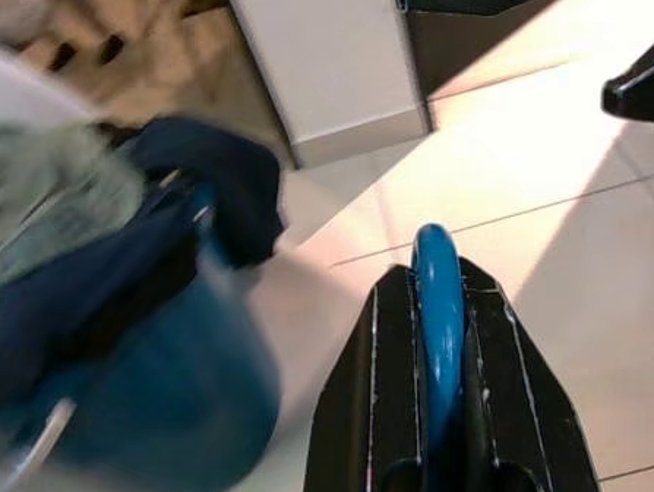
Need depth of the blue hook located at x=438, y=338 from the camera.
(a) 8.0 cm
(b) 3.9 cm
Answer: a
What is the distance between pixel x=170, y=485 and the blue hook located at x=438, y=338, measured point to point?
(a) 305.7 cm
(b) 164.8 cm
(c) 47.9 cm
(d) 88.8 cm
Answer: d
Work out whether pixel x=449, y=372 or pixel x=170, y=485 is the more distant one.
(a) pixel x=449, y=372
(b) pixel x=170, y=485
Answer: b
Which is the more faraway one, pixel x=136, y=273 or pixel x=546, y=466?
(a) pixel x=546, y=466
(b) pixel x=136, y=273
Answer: b
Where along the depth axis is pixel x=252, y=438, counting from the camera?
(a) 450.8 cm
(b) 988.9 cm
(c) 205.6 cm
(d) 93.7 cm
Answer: d
